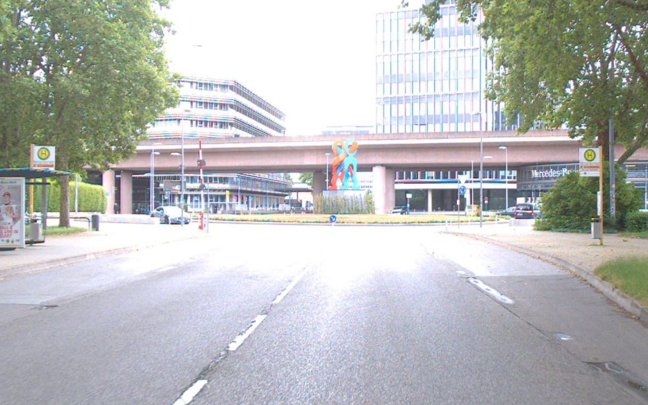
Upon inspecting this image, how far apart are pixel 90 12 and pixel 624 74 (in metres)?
28.0

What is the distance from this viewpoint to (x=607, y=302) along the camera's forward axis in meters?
14.4

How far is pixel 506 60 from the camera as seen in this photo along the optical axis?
4855 centimetres

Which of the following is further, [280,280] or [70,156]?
[70,156]

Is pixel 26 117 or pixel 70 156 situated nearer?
pixel 26 117

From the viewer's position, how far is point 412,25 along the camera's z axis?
2128 centimetres

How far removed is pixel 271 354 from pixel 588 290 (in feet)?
31.2

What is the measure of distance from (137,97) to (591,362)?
39.9 m

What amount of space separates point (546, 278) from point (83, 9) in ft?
96.9

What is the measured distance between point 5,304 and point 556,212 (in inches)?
1663

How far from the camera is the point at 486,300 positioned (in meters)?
15.1

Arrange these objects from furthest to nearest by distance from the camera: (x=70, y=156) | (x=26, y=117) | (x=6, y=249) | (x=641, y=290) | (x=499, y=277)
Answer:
(x=70, y=156) → (x=26, y=117) → (x=6, y=249) → (x=499, y=277) → (x=641, y=290)

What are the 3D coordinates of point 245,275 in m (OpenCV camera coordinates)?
(-1.82, 1.62, 20.46)

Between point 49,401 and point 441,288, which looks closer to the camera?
point 49,401

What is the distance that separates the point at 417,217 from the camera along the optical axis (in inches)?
3132

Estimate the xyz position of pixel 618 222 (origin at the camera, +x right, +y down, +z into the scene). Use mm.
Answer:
(17427, 1090, 49997)

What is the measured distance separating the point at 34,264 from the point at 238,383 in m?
17.0

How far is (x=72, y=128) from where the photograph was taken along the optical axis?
154 ft

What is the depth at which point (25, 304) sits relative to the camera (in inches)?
601

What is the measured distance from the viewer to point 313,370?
8.23 meters

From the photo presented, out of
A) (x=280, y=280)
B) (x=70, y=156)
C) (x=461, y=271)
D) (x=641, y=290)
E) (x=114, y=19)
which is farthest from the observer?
(x=70, y=156)

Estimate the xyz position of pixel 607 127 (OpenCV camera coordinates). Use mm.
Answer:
(17265, -4349, 51586)

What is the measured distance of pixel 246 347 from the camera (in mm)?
9540
